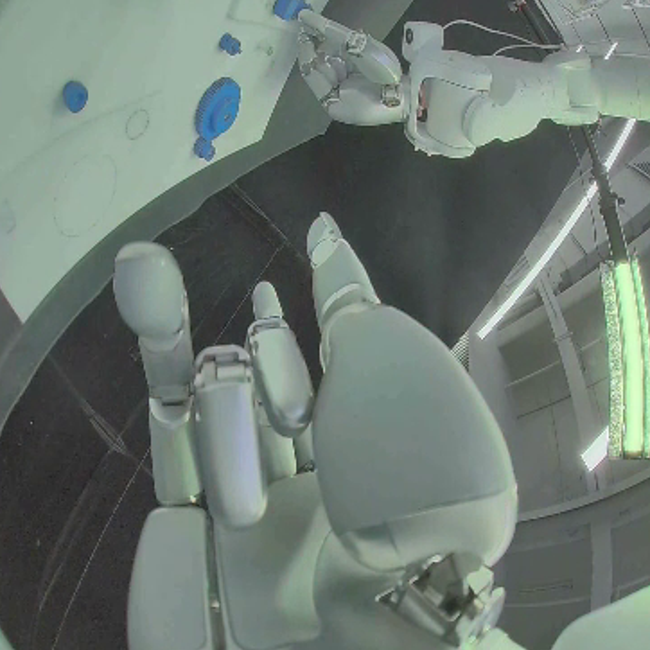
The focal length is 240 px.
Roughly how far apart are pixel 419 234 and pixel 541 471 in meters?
2.502

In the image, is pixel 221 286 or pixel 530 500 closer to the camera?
pixel 221 286

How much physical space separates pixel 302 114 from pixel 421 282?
890 millimetres

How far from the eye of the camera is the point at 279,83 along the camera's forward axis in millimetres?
287

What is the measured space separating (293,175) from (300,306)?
0.456 meters

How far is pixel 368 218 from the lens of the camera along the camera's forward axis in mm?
1016

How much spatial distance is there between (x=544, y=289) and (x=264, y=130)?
307.5 cm

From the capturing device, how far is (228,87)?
0.196 m

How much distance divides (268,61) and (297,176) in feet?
2.493

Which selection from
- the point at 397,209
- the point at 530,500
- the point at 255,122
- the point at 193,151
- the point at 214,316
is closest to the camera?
the point at 193,151

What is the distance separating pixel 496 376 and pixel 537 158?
1.993 meters

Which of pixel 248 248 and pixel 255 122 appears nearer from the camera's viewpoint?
pixel 255 122

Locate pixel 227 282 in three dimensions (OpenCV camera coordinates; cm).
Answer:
(-36.4, -12.5, 85.5)

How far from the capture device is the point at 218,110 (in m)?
0.201

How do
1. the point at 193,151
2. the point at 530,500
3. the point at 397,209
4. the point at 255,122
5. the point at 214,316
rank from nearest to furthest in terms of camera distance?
the point at 193,151 < the point at 255,122 < the point at 214,316 < the point at 397,209 < the point at 530,500

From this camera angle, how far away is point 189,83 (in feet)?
0.522

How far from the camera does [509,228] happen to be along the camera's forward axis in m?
0.966

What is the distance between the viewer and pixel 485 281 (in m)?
1.106

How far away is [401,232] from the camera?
103.3cm

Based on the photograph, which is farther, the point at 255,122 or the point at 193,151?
the point at 255,122

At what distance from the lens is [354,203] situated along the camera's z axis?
0.990 meters

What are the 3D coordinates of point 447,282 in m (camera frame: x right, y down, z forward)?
(0.627, -0.174, 1.131)

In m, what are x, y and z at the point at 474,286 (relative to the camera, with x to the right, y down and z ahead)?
(0.792, -0.166, 1.125)
